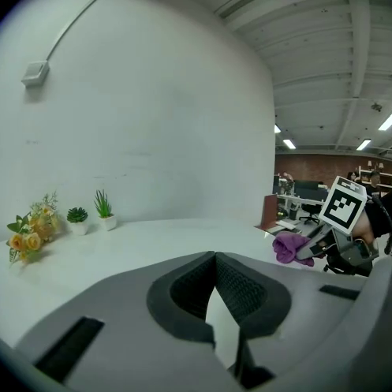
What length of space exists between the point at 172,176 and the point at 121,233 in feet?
1.031

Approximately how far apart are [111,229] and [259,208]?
1209mm

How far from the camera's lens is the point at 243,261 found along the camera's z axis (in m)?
0.084

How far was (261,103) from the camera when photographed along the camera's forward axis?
924 mm

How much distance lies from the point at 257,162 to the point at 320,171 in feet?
14.644

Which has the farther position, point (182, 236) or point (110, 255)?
point (182, 236)

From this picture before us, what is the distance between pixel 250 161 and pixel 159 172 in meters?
0.751

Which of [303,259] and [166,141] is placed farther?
[166,141]

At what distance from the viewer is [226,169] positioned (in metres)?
0.752

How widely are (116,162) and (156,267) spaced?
462 millimetres

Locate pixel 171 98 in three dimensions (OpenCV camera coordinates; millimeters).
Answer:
(-128, -456, 466)

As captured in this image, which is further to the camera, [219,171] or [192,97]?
[219,171]

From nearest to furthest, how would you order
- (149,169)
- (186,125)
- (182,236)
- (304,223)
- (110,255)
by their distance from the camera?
(110,255)
(182,236)
(149,169)
(186,125)
(304,223)

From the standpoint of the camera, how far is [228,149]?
28.72 inches

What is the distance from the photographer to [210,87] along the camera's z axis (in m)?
0.567

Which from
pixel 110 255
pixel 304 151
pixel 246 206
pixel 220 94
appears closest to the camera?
pixel 110 255

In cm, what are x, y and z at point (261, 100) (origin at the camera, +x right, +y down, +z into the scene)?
(65.4, -102.0, 91.9)

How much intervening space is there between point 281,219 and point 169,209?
2.819 metres

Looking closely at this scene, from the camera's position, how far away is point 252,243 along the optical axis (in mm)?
309

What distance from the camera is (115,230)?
1.207 ft

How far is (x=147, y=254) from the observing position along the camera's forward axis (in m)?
0.271

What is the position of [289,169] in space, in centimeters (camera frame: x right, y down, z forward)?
(369.3, -108.7, 383.8)

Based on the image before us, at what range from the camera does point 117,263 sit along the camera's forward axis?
8.95 inches
